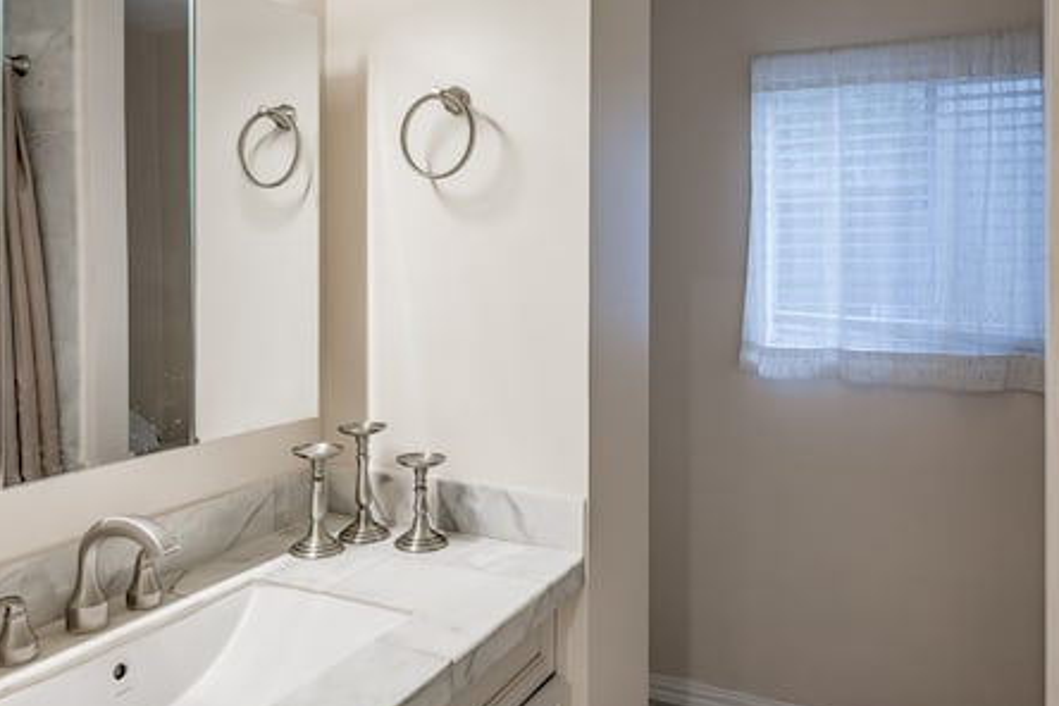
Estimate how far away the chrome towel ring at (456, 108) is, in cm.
178.9
